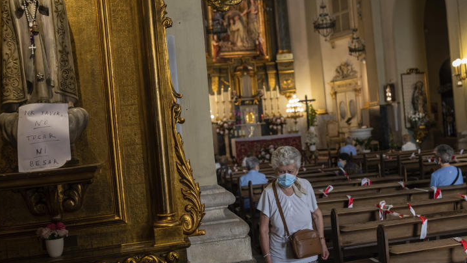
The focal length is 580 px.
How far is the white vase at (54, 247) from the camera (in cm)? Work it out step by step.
Edge pixels: (54, 238), (54, 257)
True span ≈ 10.3 cm
Span in the image = 257 - 238 = 19 px
Depth = focal length · true span / span in the image = 580 · 10.3 / 19 = 314.4 cm
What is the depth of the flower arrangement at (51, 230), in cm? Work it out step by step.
Edge pixels: (38, 233), (68, 230)
True span ≈ 16.3 cm
Span in the image = √((68 - 38)² + (233 - 230)²) = 30 px
Depth = focal length · true span / span in the image = 580 · 16.3 / 30 = 315.1 cm
